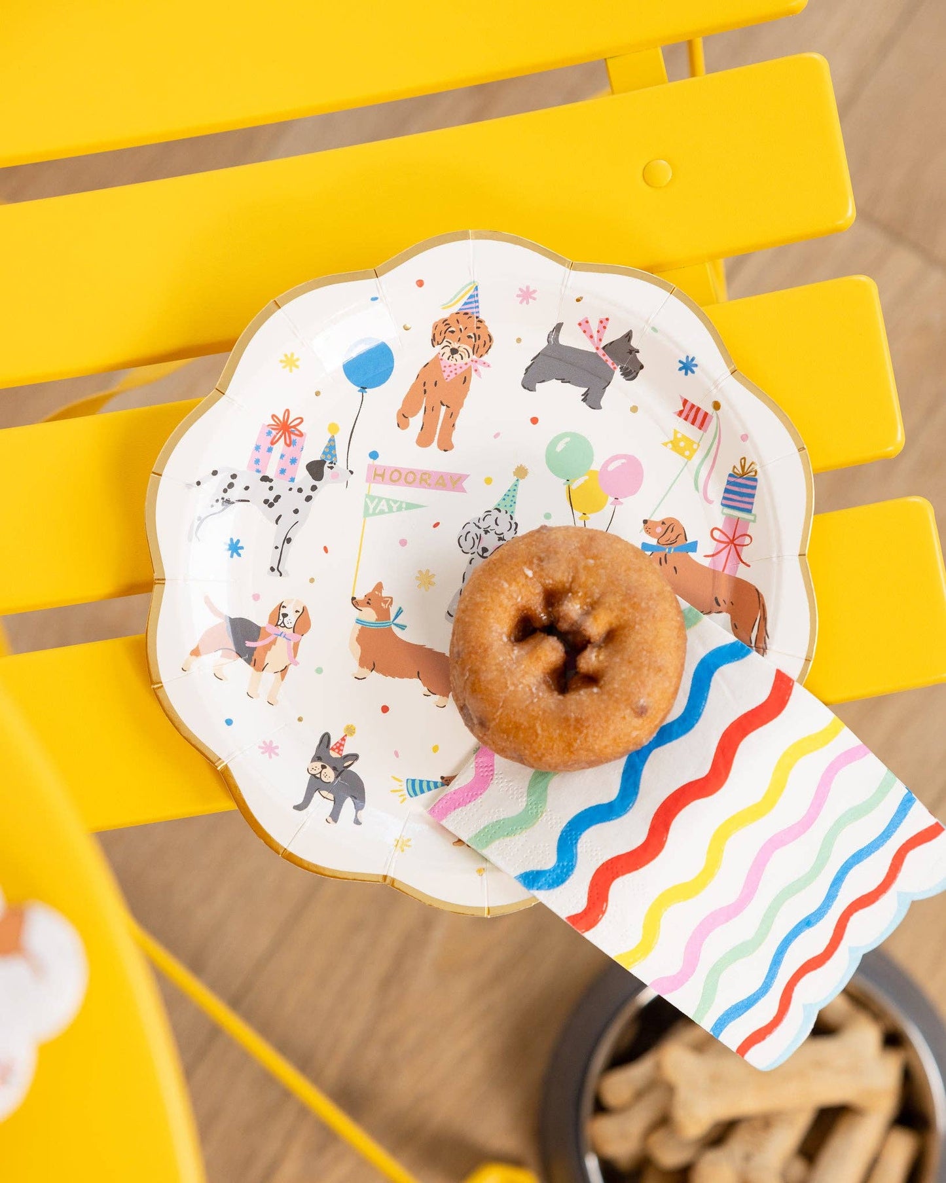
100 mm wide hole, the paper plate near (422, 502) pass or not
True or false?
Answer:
false
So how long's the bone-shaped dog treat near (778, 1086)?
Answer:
Roughly 105 mm at its longest.
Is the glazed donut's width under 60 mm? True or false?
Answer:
false
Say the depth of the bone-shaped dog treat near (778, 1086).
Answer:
The camera is 680 mm from the bone-shaped dog treat near (778, 1086).
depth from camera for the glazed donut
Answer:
Roughly 498 mm.
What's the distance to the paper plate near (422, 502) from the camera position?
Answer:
The paper plate near (422, 502) sits about 514 mm away.
